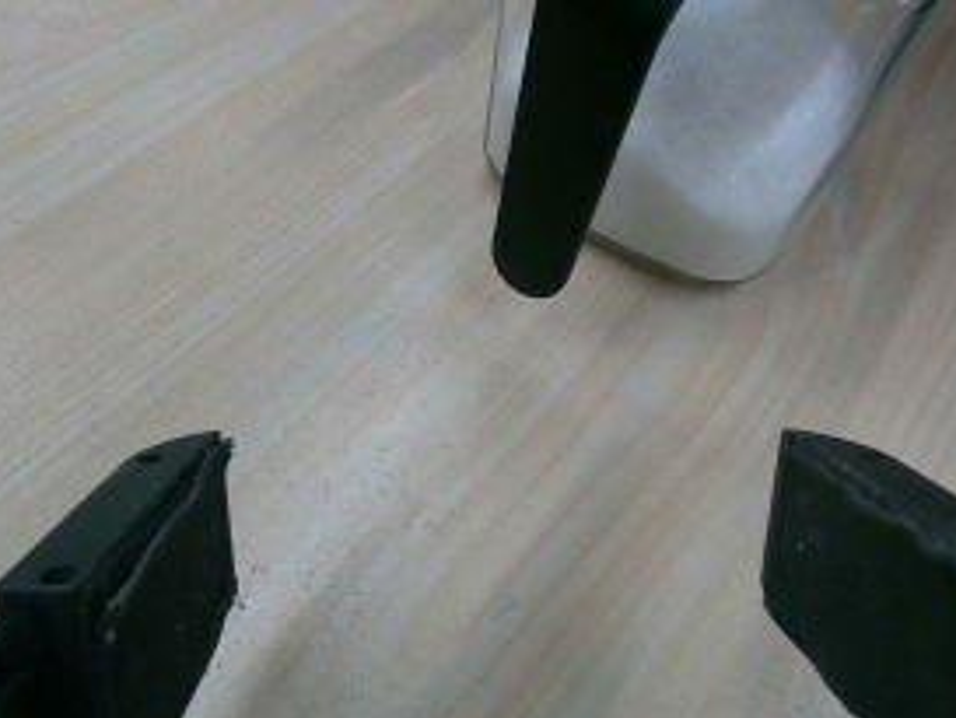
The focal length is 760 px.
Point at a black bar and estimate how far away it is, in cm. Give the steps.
Location: (565, 141)
Endpoints: (517, 113), (614, 153)
Size in the image = √((614 - 517)² + (153 - 113)²) = 105 px
Actual size ≈ 1.6 cm
Distance from the camera = focal length × actual size / size in the image = 760 × 1.6 / 105 = 11.6 cm
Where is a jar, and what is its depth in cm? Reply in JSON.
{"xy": [733, 124], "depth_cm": 14.0}
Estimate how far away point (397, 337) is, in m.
0.156
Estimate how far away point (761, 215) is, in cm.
15.2
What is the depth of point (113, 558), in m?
0.067
